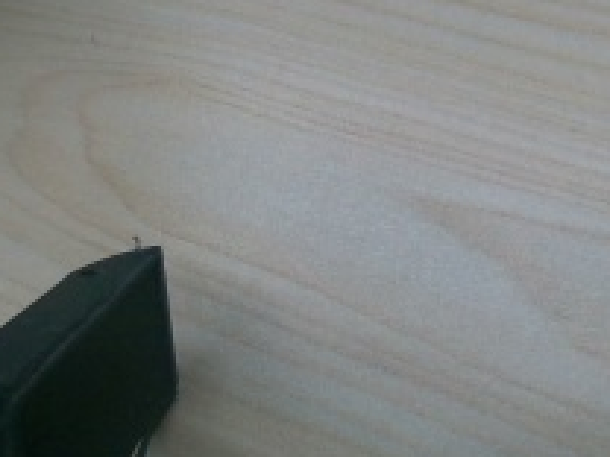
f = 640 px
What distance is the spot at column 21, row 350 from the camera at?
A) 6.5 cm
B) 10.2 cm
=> A
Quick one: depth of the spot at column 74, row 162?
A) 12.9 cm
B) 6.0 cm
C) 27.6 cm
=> A
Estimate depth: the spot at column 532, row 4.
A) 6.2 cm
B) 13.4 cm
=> B
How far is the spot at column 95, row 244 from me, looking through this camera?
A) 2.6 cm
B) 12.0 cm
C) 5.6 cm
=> B
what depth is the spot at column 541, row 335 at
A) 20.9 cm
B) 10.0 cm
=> B
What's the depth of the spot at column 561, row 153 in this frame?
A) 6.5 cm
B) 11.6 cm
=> B
